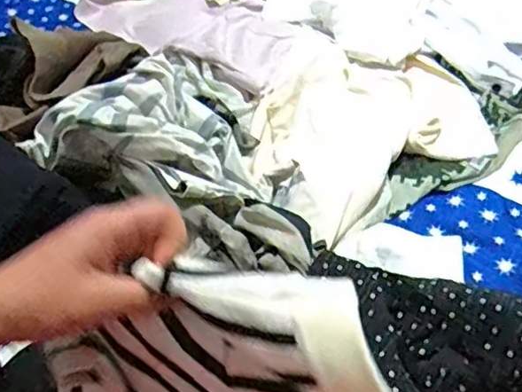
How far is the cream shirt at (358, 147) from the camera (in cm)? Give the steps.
Opposite edges: (275, 204), (470, 91)
Actual size ≈ 27.7 cm
Size in pixels = √((470 − 275)² + (204 − 91)²) = 225 px
Focal length ≈ 600 px
Distance from the camera = focal length × actual size / size in pixels = 600 × 27.7 / 225 = 73.9 cm
